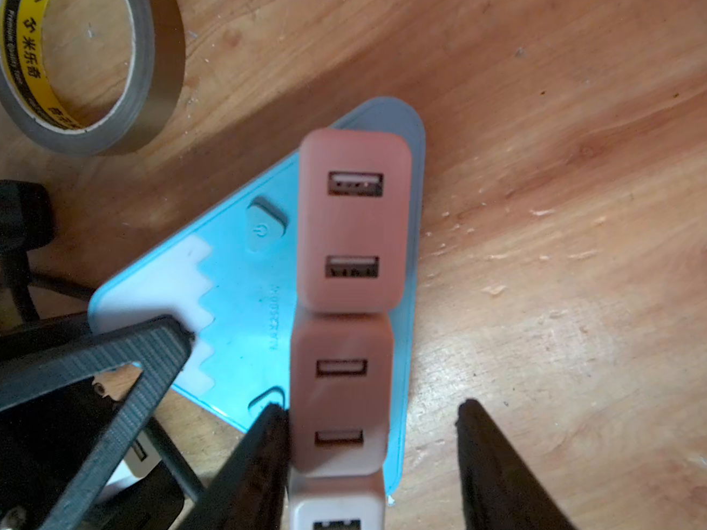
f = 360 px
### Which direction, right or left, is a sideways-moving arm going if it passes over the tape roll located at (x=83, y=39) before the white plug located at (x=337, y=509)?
right

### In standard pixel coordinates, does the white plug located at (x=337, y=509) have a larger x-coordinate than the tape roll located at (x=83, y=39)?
yes

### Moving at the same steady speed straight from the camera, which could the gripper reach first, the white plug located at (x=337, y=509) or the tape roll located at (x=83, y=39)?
the white plug

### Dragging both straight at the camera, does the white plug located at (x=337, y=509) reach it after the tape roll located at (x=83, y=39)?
no

